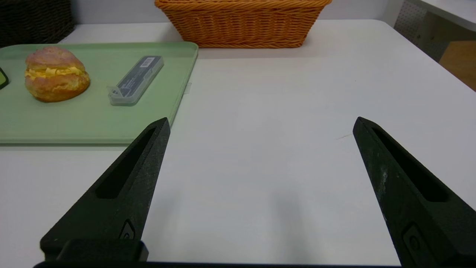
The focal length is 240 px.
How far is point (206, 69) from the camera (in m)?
0.397
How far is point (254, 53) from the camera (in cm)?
44.0
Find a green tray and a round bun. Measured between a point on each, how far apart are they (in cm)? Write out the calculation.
Green tray: pixel (80, 120), depth ≈ 30.2 cm
Round bun: pixel (57, 76), depth ≈ 31.5 cm
Difference across the image ≈ 7.1 cm
Depth difference = 31.5 - 30.2 = 1.3 cm
Distance = √(difference across the image² + depth difference²) = √(7.1² + 1.3²) = 7.2 cm
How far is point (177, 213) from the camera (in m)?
0.206
